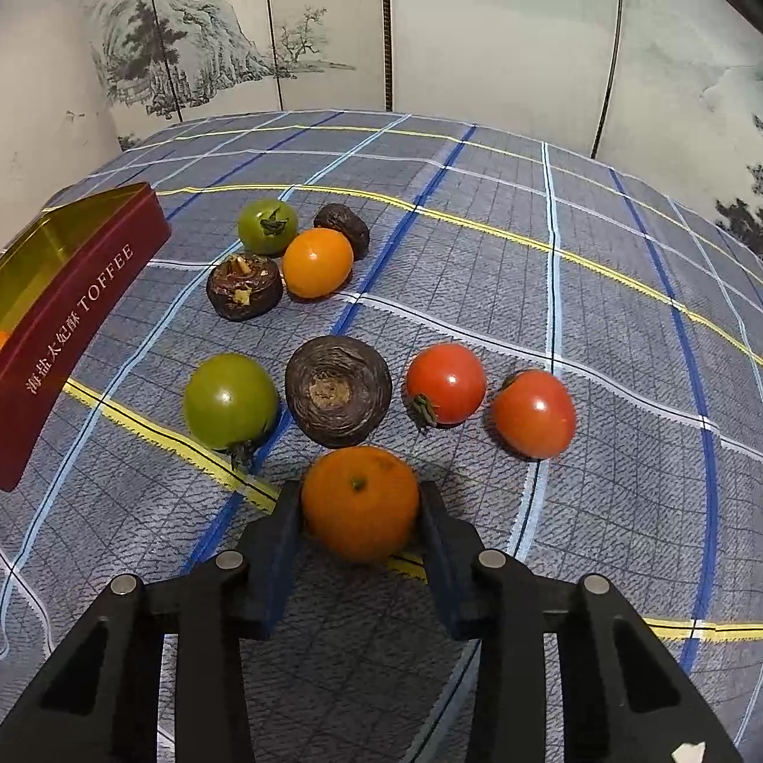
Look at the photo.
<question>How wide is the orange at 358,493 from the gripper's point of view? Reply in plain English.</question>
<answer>Edge to edge, the orange at 358,493 spans 3.6 cm.</answer>
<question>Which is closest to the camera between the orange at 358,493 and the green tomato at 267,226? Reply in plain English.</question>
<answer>Of the orange at 358,493 and the green tomato at 267,226, the lower depth value goes to the orange.</answer>
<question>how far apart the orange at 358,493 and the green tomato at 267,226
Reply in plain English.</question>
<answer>The Euclidean distance from the orange at 358,493 to the green tomato at 267,226 measures 16.3 cm.</answer>
